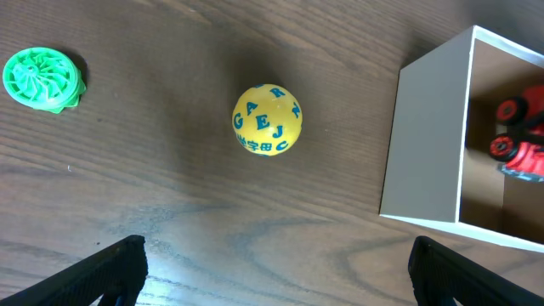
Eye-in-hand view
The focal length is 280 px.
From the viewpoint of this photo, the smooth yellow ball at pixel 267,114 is 231 millimetres away.
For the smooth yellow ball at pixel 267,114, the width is 62 millimetres.
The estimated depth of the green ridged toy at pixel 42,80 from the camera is 224 millimetres.
